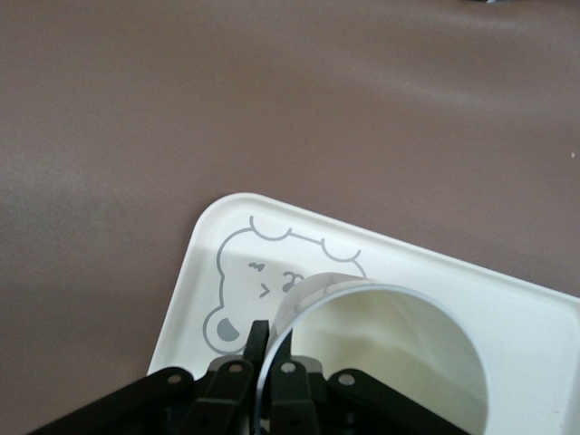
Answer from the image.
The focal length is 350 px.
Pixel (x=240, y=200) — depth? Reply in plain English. Estimated at 22.3 cm.
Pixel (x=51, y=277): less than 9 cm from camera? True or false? False
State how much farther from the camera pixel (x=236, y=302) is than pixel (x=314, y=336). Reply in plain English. Around 3.6 cm, I think.
